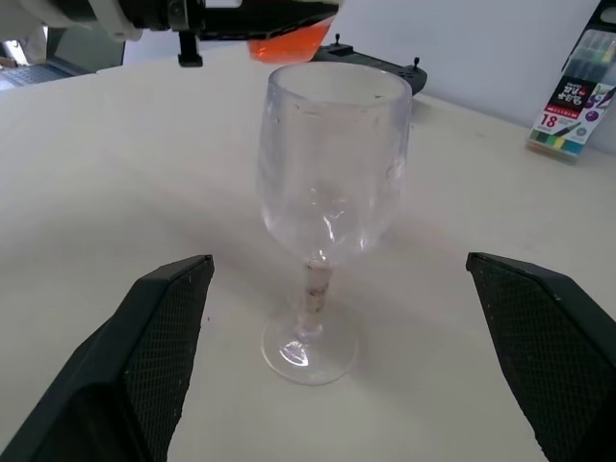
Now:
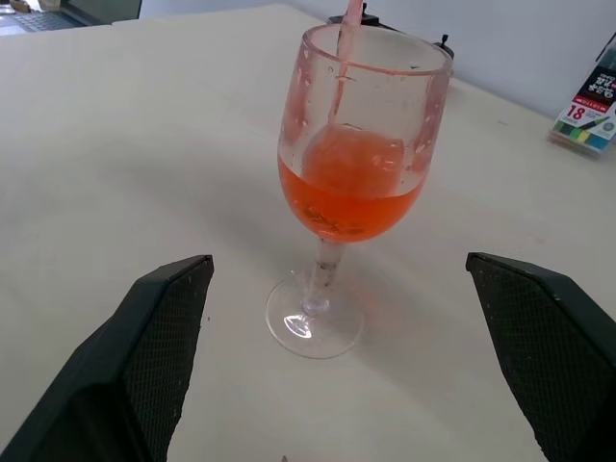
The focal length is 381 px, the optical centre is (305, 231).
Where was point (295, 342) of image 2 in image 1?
[291, 370]
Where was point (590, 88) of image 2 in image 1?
[559, 96]
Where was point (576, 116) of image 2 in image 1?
[549, 124]
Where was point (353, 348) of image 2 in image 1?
[350, 372]
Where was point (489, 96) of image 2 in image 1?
[465, 111]
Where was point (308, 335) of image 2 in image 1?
[304, 362]
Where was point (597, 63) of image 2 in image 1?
[562, 72]
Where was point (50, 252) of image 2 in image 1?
[43, 301]
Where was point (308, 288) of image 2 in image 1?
[301, 315]
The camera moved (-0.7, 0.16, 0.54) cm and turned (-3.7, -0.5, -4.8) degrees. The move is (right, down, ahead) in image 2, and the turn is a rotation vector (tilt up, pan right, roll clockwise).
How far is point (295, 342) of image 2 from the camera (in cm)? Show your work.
In image 1: (291, 370)
Lens distortion: small
Corrected for the turn = (291, 370) rotated by (3.7, 0.5, 4.8) degrees = (284, 341)
Shift in x = 284 - 295 = -11 px
Pixels from centre = 284 - 305 = -21 px
Depth = (focal length × move right - pixels from centre × move ahead) / shift = (381 × (-0.7) - (-21) × 0.54) / (-11) = (-266.7 - (-11.34)) / (-11) = -255.36 / (-11) = 23.2 cm
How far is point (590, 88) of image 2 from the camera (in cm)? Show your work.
In image 1: (559, 96)
Lens distortion: small
Corrected for the turn = (559, 96) rotated by (3.7, 0.5, 4.8) degrees = (582, 90)
Shift in x = 582 - 590 = -8 px, too small to triangulate
Estimated depth ≈ 48.8 cm
